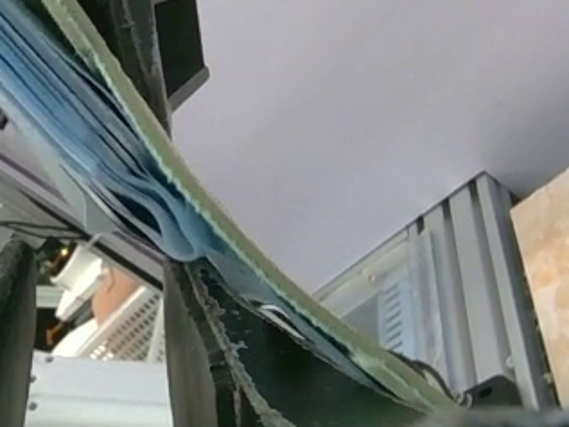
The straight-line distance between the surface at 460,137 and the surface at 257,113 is 171 millimeters.
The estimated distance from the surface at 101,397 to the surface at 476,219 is 378 millimeters.
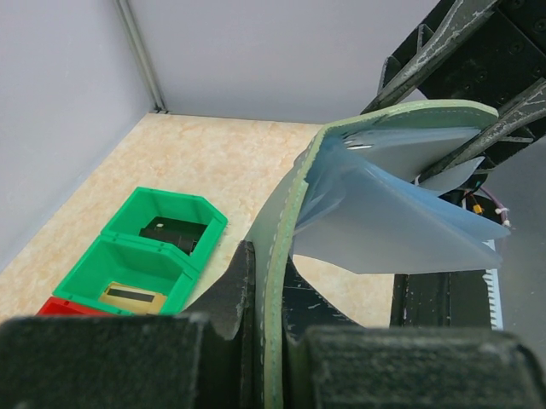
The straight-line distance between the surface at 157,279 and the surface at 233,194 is 232 millimeters.
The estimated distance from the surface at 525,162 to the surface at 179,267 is 685 millimeters.
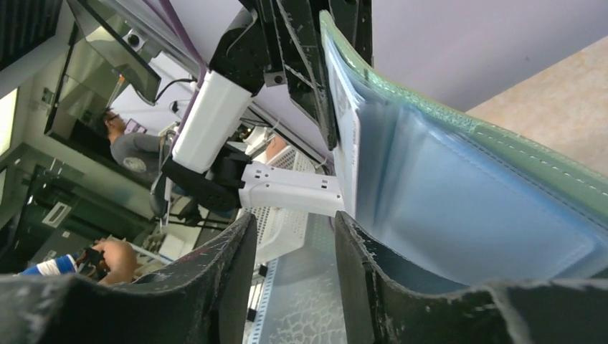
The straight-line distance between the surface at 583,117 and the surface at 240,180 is 511 millimeters.
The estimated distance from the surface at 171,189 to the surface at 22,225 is 5436 millimeters.
